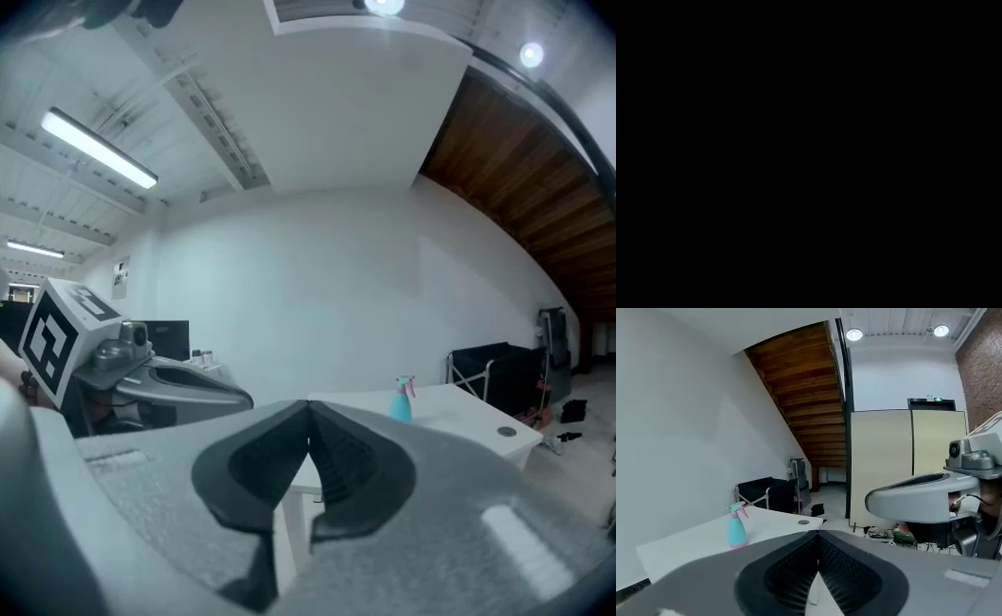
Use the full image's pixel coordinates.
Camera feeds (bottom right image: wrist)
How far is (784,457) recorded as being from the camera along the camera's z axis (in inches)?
108.21

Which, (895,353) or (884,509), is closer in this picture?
(884,509)

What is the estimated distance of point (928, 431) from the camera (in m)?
1.529

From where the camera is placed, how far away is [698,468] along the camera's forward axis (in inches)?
48.21

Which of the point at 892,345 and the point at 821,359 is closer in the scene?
the point at 821,359

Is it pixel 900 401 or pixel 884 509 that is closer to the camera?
pixel 884 509

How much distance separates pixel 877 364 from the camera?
4.139 meters

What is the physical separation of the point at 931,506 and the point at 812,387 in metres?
2.280

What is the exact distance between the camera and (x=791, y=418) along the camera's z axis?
9.084ft

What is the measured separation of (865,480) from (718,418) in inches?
78.87

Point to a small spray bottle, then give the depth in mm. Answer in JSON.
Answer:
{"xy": [737, 528], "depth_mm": 528}

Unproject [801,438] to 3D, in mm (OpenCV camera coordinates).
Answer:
(-160, -518, 3157)

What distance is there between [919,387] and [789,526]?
5.578m

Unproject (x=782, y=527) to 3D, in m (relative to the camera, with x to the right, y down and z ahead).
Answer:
(-0.146, 0.350, 0.719)

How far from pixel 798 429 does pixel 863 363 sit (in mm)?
3834

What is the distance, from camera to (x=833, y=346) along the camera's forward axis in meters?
1.489

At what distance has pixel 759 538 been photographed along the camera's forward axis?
60.1cm

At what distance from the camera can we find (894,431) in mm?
1712
